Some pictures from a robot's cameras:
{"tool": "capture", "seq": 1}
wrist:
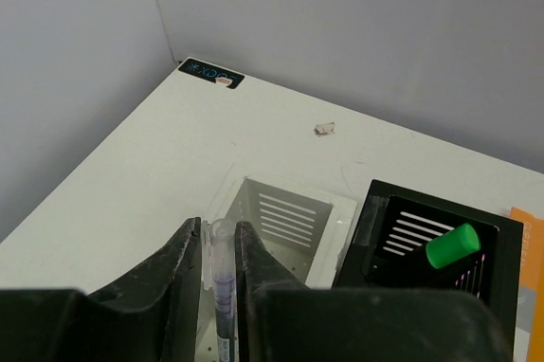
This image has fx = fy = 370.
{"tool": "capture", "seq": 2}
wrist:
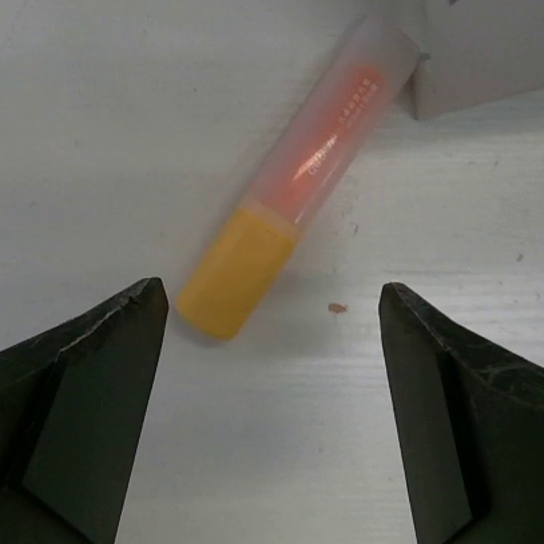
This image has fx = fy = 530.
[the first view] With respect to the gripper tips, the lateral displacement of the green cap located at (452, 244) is 161 mm right.
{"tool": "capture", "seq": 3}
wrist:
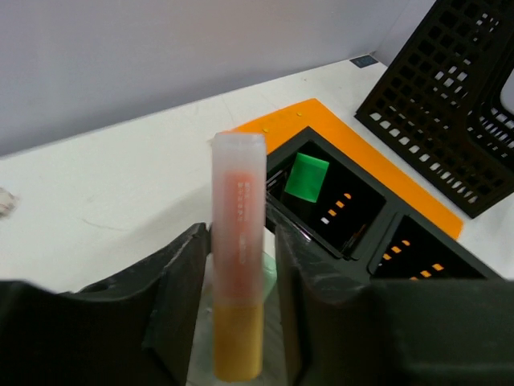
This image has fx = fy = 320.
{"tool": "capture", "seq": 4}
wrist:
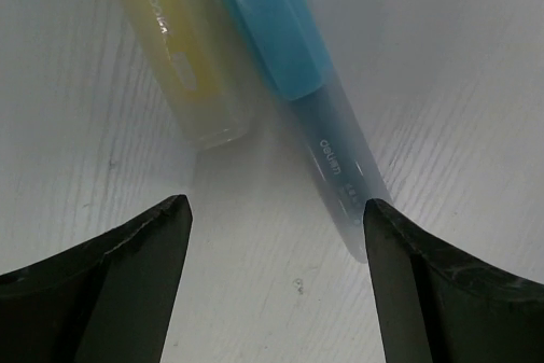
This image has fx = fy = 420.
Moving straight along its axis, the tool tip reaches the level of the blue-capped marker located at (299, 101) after 31 mm.
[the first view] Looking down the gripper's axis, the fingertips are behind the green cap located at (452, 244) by 54 mm.
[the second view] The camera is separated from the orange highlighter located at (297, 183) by 173 mm.
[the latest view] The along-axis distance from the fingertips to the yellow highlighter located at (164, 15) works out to 36 mm.
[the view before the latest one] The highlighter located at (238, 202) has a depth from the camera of 135 mm.
